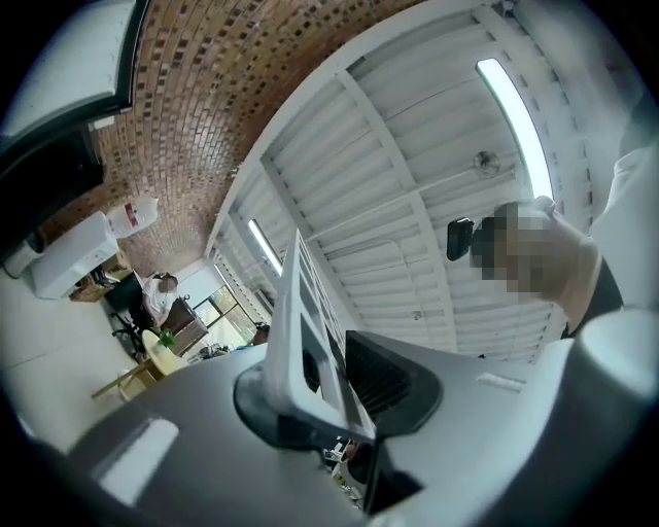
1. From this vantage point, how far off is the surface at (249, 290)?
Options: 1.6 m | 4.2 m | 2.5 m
4.2 m
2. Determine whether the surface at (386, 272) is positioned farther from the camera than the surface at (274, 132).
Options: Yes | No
Yes
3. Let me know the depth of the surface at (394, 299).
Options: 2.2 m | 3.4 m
2.2 m
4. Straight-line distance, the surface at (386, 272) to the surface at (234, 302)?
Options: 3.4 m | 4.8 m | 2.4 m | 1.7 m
4.8 m
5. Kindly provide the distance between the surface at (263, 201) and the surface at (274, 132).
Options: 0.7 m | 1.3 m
1.3 m
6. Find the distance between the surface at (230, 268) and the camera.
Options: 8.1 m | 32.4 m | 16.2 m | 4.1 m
4.1 m
